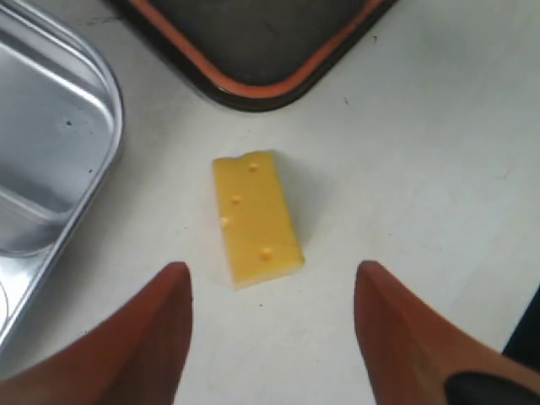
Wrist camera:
### Edge to edge, how wide is the wedge? Roughly is fine. Reply in plain English.
roughly 32 millimetres

### How far does the camera sit from the wedge? Roughly is fine. Reply in plain English.
Depth: 192 millimetres.

